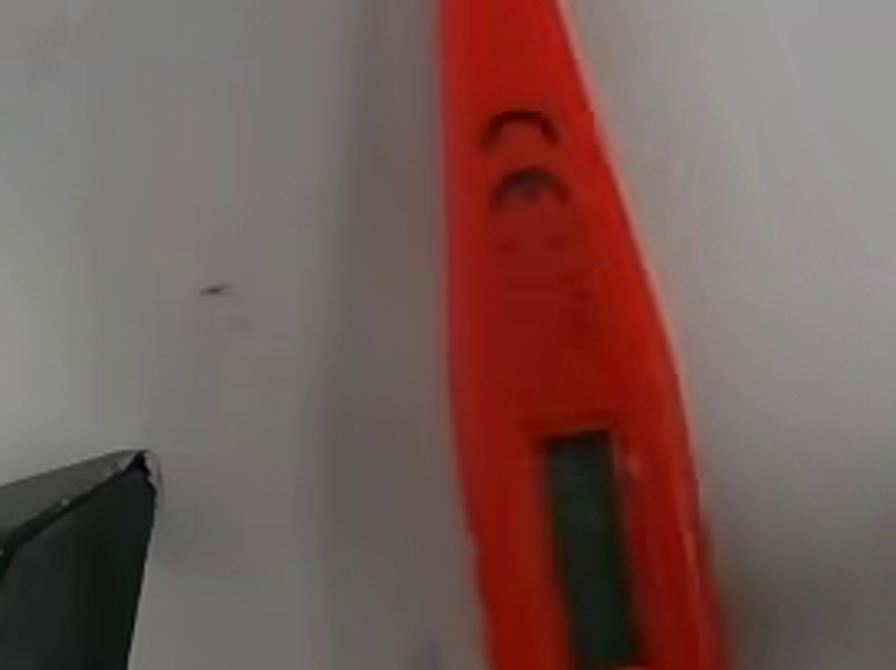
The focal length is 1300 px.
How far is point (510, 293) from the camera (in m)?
0.092
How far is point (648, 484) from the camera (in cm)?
9.2
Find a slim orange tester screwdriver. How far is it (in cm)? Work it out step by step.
Position in the image: (572, 527)
Edge pixels: (459, 433), (676, 398)
Apparent span = sqrt((676 - 459)^2 + (433 - 398)^2) = 220 px
Real span: about 1.6 cm
Depth = focal length * real span / apparent span = 1300 * 1.6 / 220 = 9.5 cm
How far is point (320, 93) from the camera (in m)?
0.100
